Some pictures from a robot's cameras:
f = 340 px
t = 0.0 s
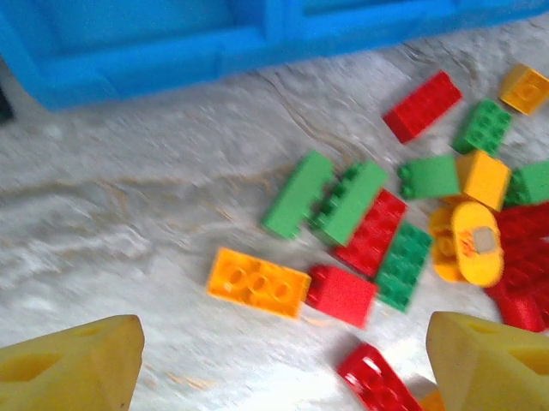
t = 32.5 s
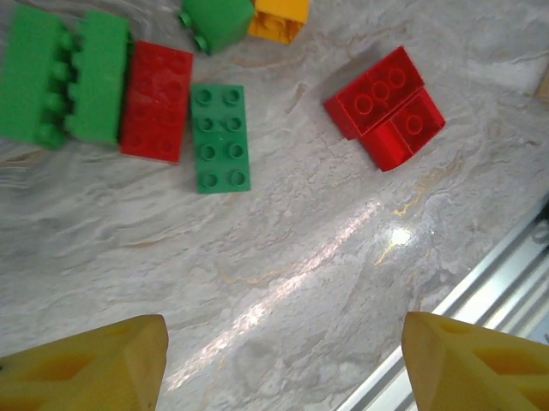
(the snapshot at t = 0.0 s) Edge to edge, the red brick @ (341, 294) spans 0.031 meters.
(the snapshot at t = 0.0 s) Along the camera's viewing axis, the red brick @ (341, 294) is 0.227 meters out.
